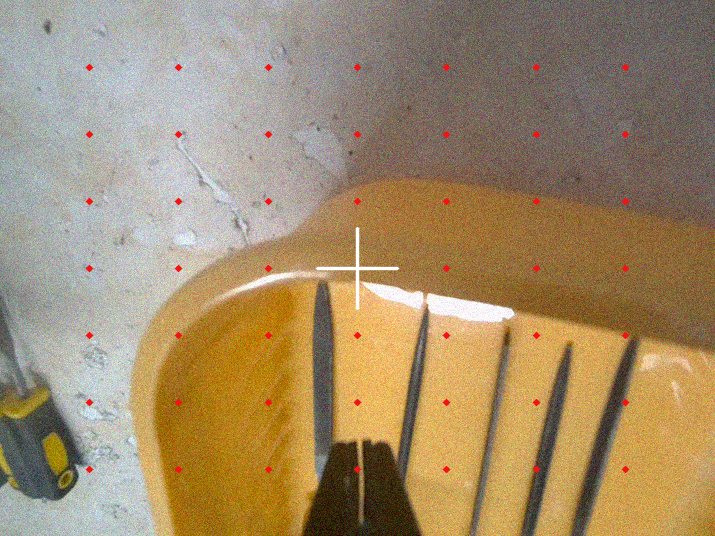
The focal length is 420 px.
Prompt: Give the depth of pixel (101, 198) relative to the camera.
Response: Depth: 150mm.

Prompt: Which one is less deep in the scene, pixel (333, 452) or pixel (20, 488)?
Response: The closer one is pixel (333, 452).

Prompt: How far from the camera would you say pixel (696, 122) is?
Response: About 98mm.

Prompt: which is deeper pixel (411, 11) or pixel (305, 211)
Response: The farther one is pixel (305, 211).

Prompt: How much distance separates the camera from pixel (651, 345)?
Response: Estimated at 123mm.

